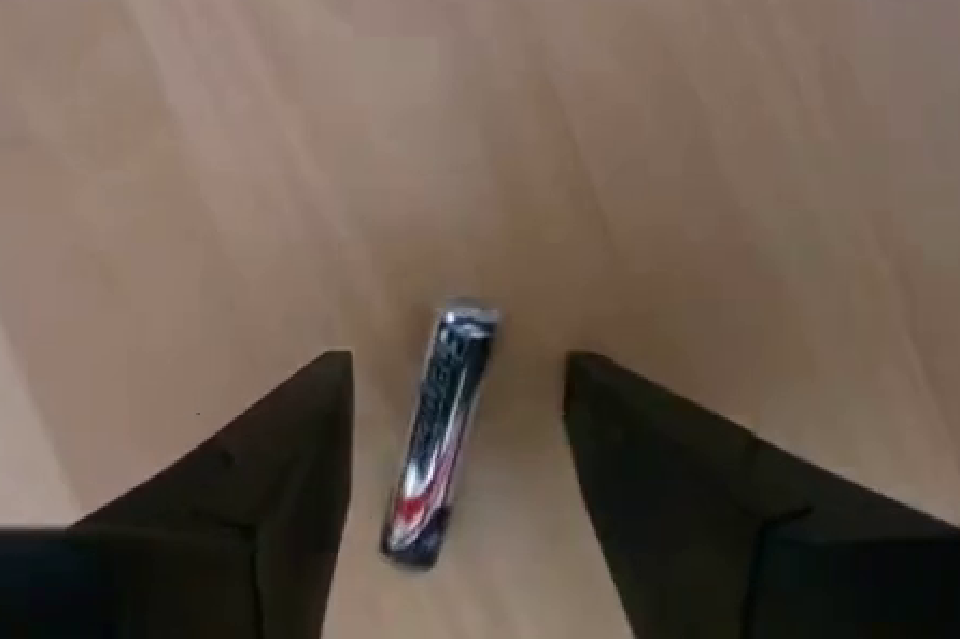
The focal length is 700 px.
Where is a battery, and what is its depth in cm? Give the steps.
Location: (433, 429)
Edge pixels: (406, 563), (470, 307)
Span in the image = √((470 − 406)² + (563 − 307)²) = 264 px
Physical span ≈ 4.4 cm
Distance from the camera = focal length × physical span / span in the image = 700 × 4.4 / 264 = 11.7 cm
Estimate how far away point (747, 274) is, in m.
0.103
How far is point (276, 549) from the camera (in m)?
0.060
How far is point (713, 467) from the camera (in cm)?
6.8
